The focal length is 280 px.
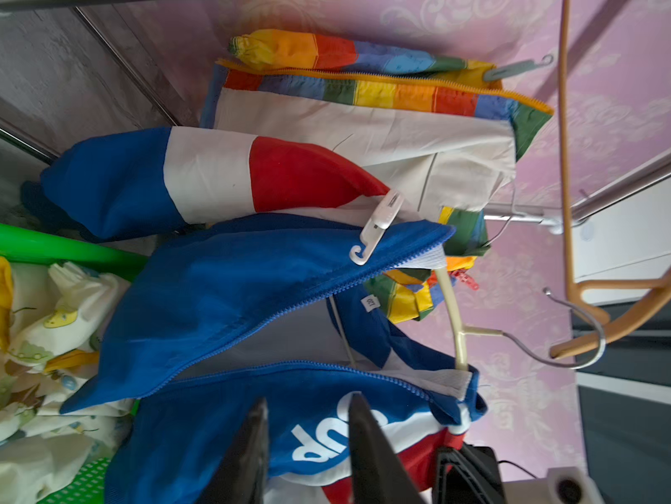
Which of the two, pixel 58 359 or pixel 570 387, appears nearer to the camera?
pixel 58 359

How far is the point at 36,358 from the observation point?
20.8cm

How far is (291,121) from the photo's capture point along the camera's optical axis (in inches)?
16.58

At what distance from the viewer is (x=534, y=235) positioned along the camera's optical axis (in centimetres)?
89.4

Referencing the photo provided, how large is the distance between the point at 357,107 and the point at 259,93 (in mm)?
152

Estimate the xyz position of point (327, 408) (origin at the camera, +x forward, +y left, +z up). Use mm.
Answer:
(254, 8, -130)

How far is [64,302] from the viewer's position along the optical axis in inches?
8.77

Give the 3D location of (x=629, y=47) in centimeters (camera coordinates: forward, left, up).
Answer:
(43.1, -40.7, 26.8)

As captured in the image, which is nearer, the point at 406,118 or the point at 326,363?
the point at 326,363

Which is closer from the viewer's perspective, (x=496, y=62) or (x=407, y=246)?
(x=407, y=246)

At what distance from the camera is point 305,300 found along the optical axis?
208 millimetres

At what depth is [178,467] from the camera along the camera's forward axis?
7.9cm

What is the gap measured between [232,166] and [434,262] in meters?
0.18

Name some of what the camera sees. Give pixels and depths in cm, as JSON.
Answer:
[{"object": "pale clothespin", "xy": [379, 225], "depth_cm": 20.6}]

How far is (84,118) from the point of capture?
0.33 m

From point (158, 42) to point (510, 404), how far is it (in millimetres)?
1088

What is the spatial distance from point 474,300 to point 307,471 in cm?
72.4

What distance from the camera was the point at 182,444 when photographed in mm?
81
